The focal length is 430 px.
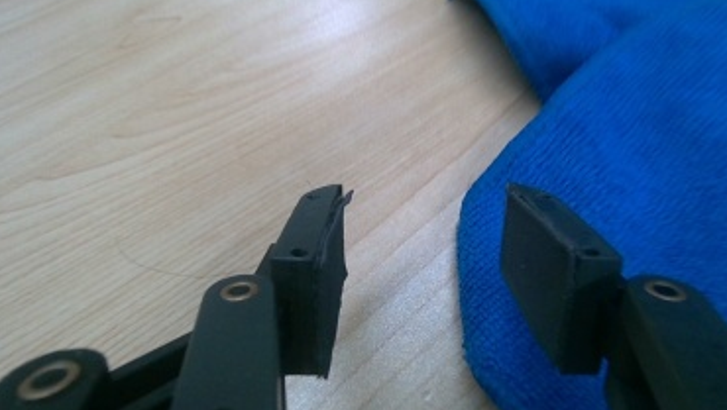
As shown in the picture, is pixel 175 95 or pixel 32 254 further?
pixel 175 95

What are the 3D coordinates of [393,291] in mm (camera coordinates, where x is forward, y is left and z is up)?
(133, -10, -27)

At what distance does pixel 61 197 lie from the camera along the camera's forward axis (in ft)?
0.526

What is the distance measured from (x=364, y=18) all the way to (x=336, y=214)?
0.141m

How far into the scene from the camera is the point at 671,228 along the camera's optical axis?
0.117 metres

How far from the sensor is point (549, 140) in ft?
0.436

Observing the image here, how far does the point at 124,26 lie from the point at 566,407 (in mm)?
238

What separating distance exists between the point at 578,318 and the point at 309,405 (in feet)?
0.258

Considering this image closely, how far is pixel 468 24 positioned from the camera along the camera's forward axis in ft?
0.636

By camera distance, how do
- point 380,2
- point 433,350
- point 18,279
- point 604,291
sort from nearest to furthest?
point 604,291 < point 433,350 < point 18,279 < point 380,2

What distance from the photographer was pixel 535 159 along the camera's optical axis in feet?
0.427

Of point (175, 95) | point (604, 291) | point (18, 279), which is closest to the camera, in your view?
point (604, 291)

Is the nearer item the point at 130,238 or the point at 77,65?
the point at 130,238

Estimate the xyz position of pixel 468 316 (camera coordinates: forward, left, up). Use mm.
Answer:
(122, -30, -32)

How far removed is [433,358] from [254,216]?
0.076 m

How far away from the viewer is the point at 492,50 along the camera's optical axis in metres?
0.184

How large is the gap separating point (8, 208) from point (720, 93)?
0.259 meters

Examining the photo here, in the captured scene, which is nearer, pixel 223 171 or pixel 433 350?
pixel 433 350

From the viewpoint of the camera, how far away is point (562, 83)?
0.165 metres

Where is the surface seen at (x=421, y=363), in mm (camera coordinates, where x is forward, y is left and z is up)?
(122, -17, -45)

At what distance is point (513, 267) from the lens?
94mm

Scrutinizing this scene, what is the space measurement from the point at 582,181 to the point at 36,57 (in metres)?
0.239

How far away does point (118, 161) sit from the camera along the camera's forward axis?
16.6 centimetres
